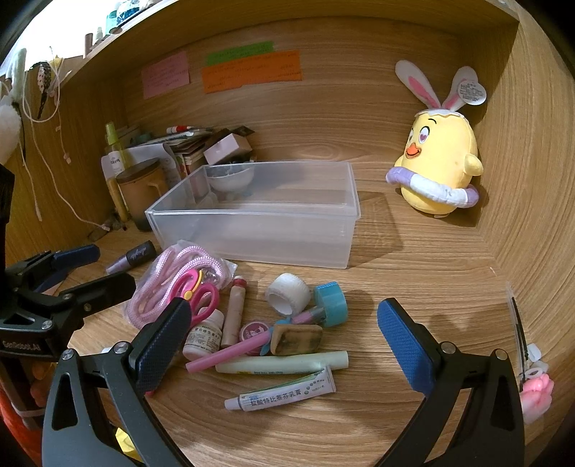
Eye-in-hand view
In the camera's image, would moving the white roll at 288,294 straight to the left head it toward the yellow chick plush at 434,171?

No.

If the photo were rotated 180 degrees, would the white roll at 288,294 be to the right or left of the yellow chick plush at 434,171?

Right.

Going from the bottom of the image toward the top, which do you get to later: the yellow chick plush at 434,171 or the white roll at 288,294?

The yellow chick plush.

